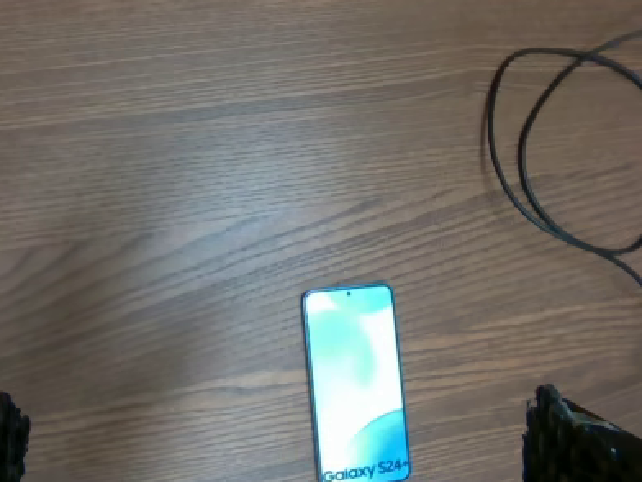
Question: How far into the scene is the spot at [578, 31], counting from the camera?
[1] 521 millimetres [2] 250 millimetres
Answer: [1]

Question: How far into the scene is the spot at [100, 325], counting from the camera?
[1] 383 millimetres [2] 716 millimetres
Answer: [1]

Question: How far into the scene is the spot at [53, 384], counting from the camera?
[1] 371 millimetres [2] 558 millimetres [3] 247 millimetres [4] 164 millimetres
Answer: [1]

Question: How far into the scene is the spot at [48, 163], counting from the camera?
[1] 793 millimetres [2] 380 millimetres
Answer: [2]

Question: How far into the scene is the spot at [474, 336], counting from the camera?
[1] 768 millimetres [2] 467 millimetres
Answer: [2]

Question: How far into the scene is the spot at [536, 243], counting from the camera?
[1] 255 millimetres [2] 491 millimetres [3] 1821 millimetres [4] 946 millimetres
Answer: [2]

